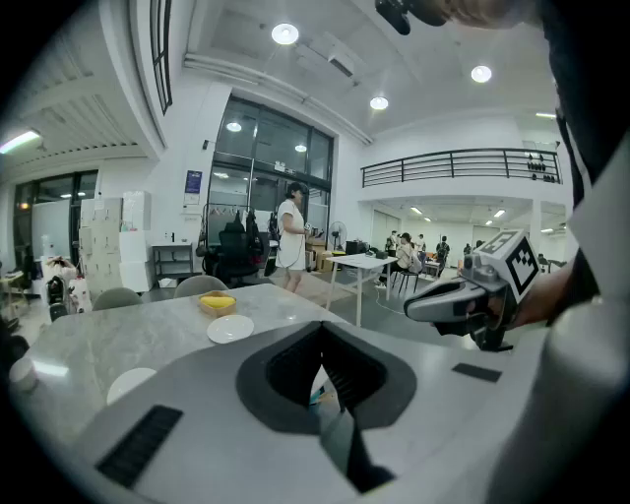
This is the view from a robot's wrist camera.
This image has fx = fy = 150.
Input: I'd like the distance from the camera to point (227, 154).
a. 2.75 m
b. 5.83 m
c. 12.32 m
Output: a. 2.75 m
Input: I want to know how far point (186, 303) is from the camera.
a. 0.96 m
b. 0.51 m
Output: b. 0.51 m
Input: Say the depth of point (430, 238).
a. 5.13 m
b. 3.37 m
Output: a. 5.13 m
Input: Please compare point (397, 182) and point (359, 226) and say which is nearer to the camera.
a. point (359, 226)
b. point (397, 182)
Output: b. point (397, 182)
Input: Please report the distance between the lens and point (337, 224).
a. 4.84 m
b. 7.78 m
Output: a. 4.84 m
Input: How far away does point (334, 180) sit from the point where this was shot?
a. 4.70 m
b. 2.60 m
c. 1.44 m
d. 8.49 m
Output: a. 4.70 m
